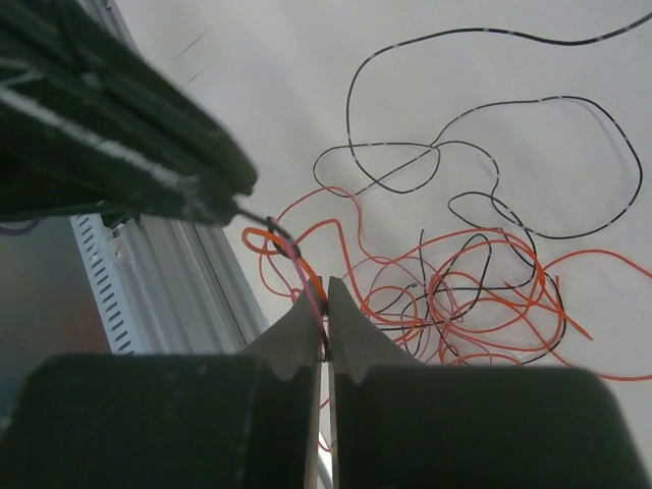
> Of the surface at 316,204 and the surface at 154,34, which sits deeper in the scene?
For the surface at 316,204 versus the surface at 154,34, the deeper object is the surface at 154,34.
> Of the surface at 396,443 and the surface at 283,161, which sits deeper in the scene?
For the surface at 396,443 versus the surface at 283,161, the deeper object is the surface at 283,161.
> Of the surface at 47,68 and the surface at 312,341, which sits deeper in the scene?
For the surface at 47,68 versus the surface at 312,341, the deeper object is the surface at 312,341.
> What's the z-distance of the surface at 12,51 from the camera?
Relative to the camera, the surface at 12,51 sits at a depth of 6.6 centimeters.
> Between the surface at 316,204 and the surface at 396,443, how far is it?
The distance separating the surface at 396,443 and the surface at 316,204 is roughly 33.0 centimeters.
